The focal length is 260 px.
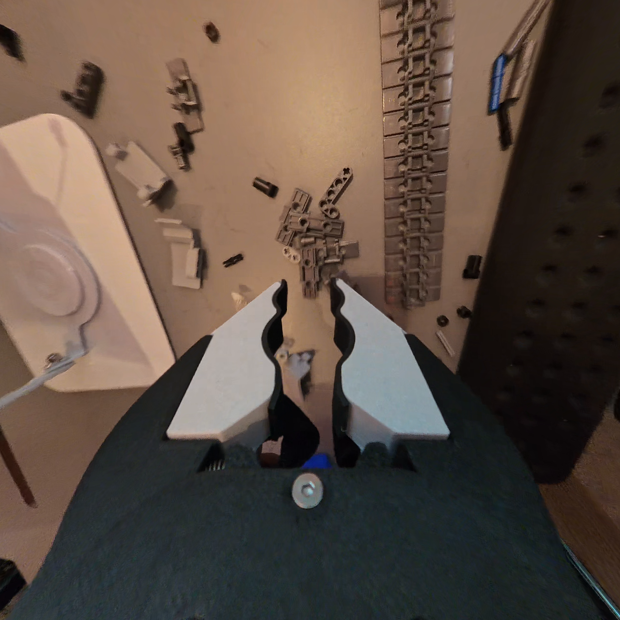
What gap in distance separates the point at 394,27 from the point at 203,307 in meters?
0.222

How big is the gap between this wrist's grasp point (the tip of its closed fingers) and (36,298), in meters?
0.253

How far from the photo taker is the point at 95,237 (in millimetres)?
211

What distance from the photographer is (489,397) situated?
192 mm

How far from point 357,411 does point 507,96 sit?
192mm

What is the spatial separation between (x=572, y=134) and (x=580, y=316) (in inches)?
4.13

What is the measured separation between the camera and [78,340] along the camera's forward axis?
244 millimetres

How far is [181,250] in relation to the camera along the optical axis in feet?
0.672

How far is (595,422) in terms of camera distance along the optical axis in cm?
18.6

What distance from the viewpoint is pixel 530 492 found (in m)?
0.052

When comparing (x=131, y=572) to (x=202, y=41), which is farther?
(x=202, y=41)

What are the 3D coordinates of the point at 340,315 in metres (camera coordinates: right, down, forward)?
(0.012, 0.002, 0.104)

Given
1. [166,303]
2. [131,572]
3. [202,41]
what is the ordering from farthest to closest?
[166,303] → [202,41] → [131,572]

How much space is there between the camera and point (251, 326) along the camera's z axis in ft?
0.321

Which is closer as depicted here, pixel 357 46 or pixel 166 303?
pixel 357 46

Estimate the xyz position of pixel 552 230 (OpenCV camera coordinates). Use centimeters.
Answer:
(14.0, -4.6, 15.0)

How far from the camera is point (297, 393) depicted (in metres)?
0.219

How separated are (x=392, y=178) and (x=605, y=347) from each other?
6.89 inches

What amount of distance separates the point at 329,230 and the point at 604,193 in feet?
0.495

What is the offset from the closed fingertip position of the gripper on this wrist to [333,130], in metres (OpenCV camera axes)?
(0.015, -0.099, 0.015)

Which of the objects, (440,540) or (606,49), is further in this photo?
(606,49)

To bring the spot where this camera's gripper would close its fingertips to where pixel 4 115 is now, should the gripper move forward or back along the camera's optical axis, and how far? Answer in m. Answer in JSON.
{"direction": "forward", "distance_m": 0.040}

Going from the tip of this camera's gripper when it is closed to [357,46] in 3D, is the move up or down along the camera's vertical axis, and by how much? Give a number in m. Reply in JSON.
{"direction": "up", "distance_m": 0.137}

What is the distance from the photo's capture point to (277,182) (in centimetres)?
18.1

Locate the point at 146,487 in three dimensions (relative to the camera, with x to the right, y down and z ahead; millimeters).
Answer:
(-33, 36, 53)

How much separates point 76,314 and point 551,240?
36.3 cm

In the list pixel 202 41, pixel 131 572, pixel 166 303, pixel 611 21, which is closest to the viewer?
pixel 131 572
